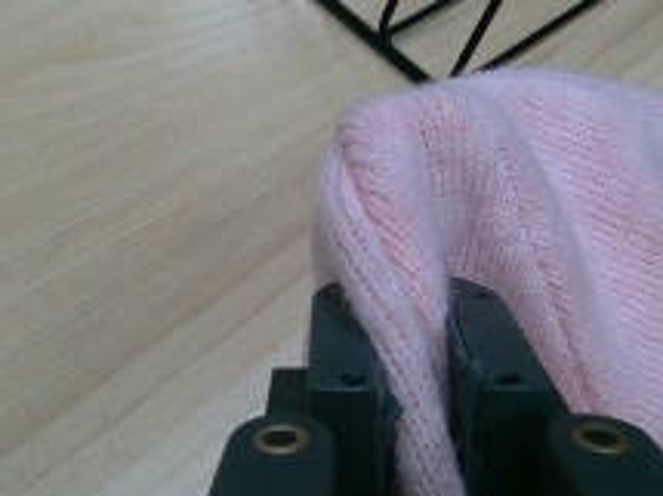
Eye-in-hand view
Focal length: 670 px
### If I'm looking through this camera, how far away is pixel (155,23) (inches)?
9.3 in

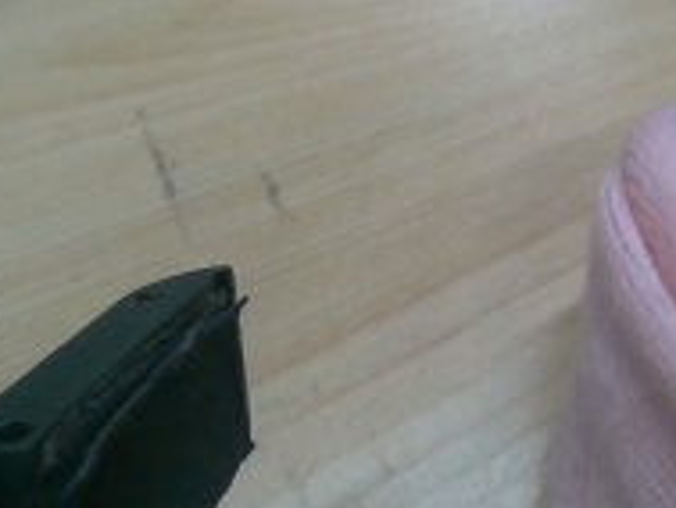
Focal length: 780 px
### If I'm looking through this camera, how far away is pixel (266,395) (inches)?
6.4 in

